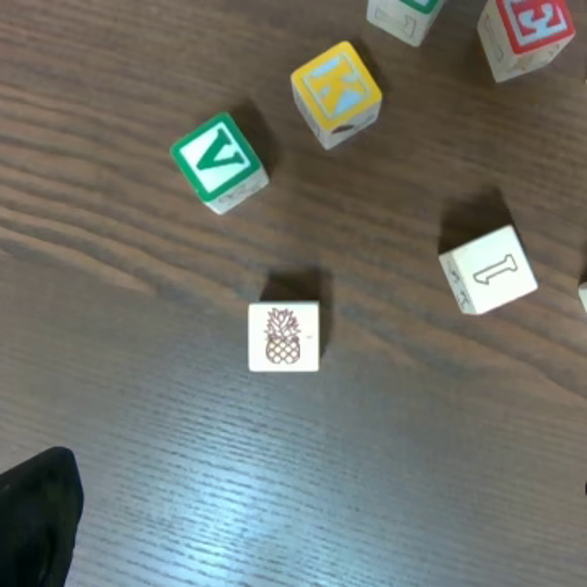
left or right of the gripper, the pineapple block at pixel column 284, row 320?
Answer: Left
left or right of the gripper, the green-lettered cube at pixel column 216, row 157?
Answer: Left
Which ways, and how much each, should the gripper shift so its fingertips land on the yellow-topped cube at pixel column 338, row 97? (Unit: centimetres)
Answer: Right 0.4 cm, then up 4.8 cm, then forward 17.3 cm
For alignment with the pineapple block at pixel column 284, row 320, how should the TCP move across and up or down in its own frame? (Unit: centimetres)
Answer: Left 1.9 cm, then down 3.8 cm
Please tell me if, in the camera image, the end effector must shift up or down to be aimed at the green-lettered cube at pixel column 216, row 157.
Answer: Up
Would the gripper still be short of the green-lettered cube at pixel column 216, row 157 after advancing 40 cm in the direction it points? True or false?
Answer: False
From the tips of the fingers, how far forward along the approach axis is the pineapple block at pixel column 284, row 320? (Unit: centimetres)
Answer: 12.9 cm
